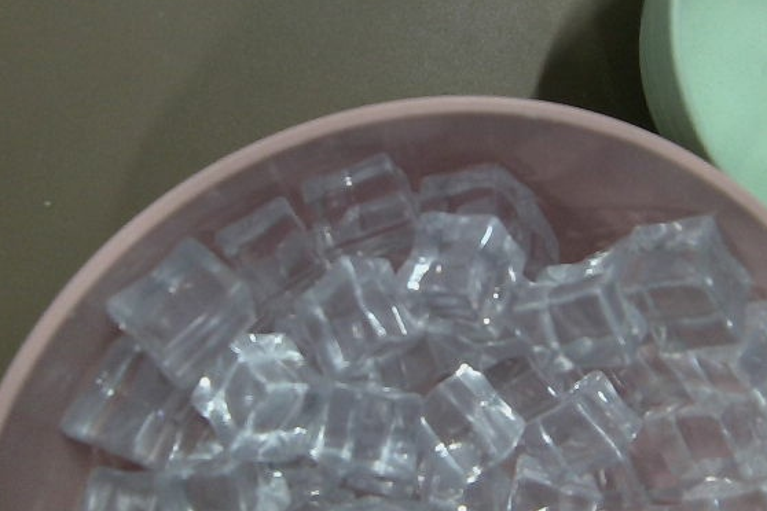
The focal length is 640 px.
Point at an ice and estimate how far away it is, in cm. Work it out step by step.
Pixel: (190, 302)
Endpoints: (144, 349), (227, 267)
Span in pixels = √((227 - 144)² + (349 - 267)²) = 117 px
Physical span ≈ 2.5 cm
Distance = focal length × physical span / span in pixels = 640 × 2.5 / 117 = 13.7 cm
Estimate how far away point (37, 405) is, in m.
0.126
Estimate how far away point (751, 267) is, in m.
0.142
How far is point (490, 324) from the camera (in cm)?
15.8
